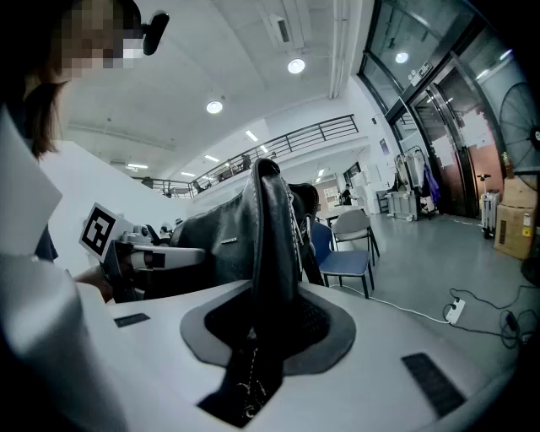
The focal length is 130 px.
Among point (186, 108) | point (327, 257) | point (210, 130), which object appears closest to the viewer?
point (327, 257)

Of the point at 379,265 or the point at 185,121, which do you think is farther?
the point at 185,121

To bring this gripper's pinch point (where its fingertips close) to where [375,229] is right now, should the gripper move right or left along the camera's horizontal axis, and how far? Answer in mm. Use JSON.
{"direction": "right", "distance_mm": 2400}

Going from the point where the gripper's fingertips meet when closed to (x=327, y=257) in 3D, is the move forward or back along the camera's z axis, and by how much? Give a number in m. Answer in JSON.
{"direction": "forward", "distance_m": 0.981}

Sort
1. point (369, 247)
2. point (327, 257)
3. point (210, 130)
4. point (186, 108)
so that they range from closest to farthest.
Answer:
point (327, 257), point (369, 247), point (186, 108), point (210, 130)

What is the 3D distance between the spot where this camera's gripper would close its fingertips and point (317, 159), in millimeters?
4545

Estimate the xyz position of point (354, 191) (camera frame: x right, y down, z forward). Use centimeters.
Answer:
(321.5, -92.1, 433.4)

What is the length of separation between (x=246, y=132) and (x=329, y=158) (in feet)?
10.971

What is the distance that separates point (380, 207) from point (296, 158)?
319.7 cm

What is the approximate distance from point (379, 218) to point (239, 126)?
571.4cm

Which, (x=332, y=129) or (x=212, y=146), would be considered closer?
(x=332, y=129)

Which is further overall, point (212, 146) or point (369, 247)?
point (212, 146)

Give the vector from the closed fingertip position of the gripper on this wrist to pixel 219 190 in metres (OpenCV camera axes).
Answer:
(-2.008, -1.072, 4.700)

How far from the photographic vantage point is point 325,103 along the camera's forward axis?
140.39 inches

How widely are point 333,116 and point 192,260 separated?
17.909ft

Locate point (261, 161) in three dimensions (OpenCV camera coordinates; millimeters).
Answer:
(-7, -46, 102)

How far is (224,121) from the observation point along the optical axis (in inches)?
154.74

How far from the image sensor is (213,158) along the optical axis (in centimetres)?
536.5

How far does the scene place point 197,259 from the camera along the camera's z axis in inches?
5.56

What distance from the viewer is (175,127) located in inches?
138.05

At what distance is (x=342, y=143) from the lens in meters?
3.418

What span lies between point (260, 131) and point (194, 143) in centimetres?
277.4

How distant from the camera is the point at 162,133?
3467mm

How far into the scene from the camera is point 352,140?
3.315m

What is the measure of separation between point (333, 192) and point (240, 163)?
15.562 feet

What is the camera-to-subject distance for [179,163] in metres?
5.074

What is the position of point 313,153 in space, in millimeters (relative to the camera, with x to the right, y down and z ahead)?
(1378, -2002, 3773)
